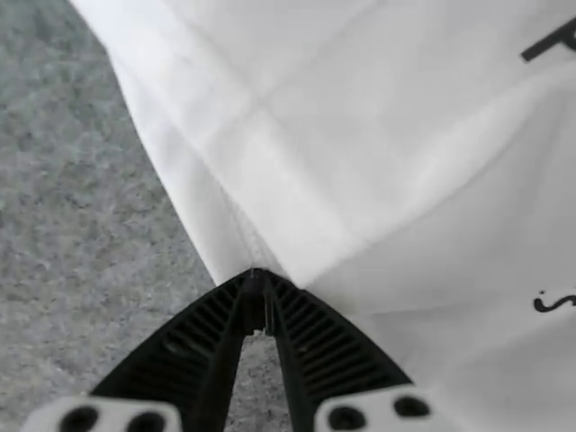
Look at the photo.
- depth reading for the spot at 177,339: 9.6 centimeters
- measured depth of the spot at 339,403: 7.5 centimeters
- camera distance difference the spot at 235,395 vs the spot at 180,254: 2.8 centimeters
- farther one between the spot at 21,408 and the spot at 69,297: The spot at 21,408
- the spot at 470,39 range from camera: 8.8 centimeters
